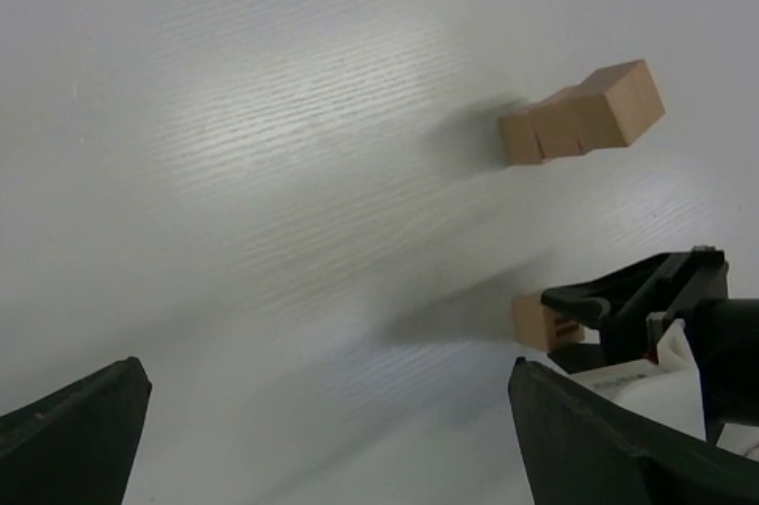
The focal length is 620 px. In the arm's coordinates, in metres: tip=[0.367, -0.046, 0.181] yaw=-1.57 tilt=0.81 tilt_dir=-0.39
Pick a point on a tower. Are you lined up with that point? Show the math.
Tower: pixel (584, 110)
Going straight down, the gripper lands at: (209, 293)
Gap right in the image ≈ 0.171 m
Gap up in the image ≈ 0.088 m
Image right, in the arm's axes = (cos(yaw), sin(yaw)) = (cos(-1.57), sin(-1.57)) = (0.001, -1.000)
Image up, in the arm's axes = (-sin(yaw), cos(yaw)) = (1.000, 0.001)
Move = gap right · image right + gap up · image up = 0.171 · (0.001, -1.000) + 0.088 · (1.000, 0.001) = (0.088, -0.171) m
Goal = tip + move = (0.367, -0.046) + (0.088, -0.171) = (0.455, -0.217) m
Length of the move = √(0.088² + (-0.171)²) = 0.192 m
Lined up (within 0.02 m)? 0.192 ≥ 0.02, so no
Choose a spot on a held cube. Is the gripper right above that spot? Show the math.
Held cube: pixel (541, 320)
Going straight down, the gripper lands at: (209, 293)
Gap right in the image ≈ 0.193 m
Gap up in the image ≈ -0.025 m
Image right, in the arm's axes = (cos(yaw), sin(yaw)) = (cos(-1.57), sin(-1.57)) = (0.001, -1.000)
Image up, in the arm's axes = (-sin(yaw), cos(yaw)) = (1.000, 0.001)
Move = gap right · image right + gap up · image up = 0.193 · (0.001, -1.000) + (-0.025) · (1.000, 0.001) = (-0.025, -0.193) m
Goal = tip + move = (0.367, -0.046) + (-0.025, -0.193) = (0.342, -0.239) m
Length of the move = √((-0.025)² + (-0.193)²) = 0.195 m
Lined up (within 0.02 m)? 0.195 ≥ 0.02, so no
